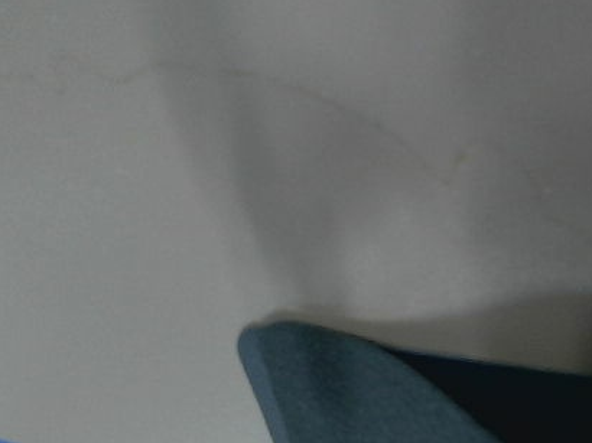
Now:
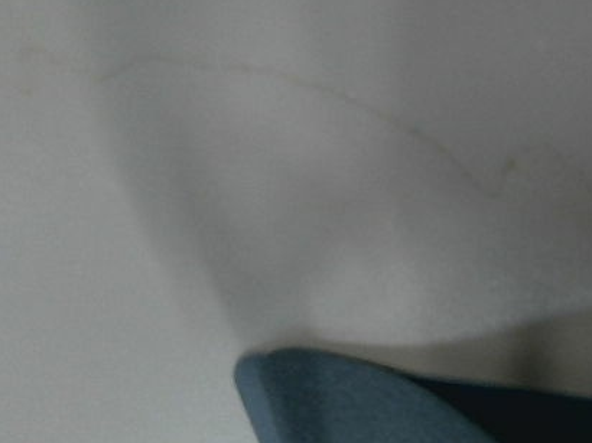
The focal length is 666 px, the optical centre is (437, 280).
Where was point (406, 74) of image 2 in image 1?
[369, 77]
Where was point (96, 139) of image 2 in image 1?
[118, 134]
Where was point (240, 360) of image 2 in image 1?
[242, 333]
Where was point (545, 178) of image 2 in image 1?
[490, 168]
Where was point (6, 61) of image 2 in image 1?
[45, 66]
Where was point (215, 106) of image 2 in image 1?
[215, 105]
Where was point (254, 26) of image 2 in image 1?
[244, 37]
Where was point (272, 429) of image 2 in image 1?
[271, 398]
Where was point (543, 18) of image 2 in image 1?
[478, 29]
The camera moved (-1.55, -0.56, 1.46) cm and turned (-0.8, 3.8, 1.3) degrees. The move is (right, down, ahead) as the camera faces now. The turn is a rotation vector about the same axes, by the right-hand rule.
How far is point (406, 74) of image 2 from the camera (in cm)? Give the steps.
Same point in image 1: (369, 77)
Lens distortion: small
Corrected for the turn = (369, 77) rotated by (0.8, -3.8, -1.3) degrees = (319, 67)
Shift in x = 319 − 406 = -87 px
Pixels from centre = 319 − 437 = -118 px
Depth = (focal length × move right − pixels from centre × move ahead) ÷ shift = (666 × (-1.55) − (-118) × 1.46) ÷ (-87) = (-1032.3 − (-172.28)) ÷ (-87) = -860.02 ÷ (-87) = 9.9 cm
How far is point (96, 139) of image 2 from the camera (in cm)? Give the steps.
Same point in image 1: (118, 134)
Lens distortion: small
Corrected for the turn = (118, 134) rotated by (0.8, -3.8, -1.3) degrees = (57, 127)
Shift in x = 57 − 96 = -39 px
Pixels from centre = 57 − 437 = -380 px
Depth = (focal length × move right − pixels from centre × move ahead) ÷ shift = (666 × (-1.55) − (-380) × 1.46) ÷ (-39) = (-1032.3 − (-554.8)) ÷ (-39) = -477.5 ÷ (-39) = 12.2 cm
